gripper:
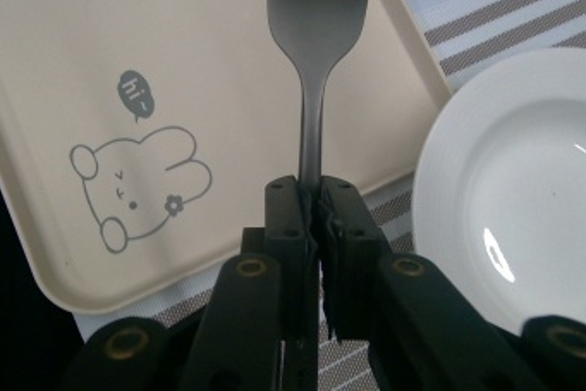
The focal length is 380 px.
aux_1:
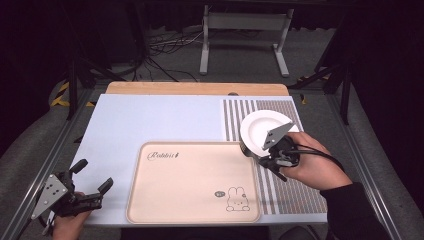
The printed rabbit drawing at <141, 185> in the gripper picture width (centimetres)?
approximately 6.7cm
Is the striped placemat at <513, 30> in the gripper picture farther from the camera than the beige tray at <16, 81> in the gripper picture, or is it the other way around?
the striped placemat
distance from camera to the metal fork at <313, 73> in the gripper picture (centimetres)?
approximately 9.4cm
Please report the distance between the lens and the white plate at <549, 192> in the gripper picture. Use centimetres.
approximately 24.1cm
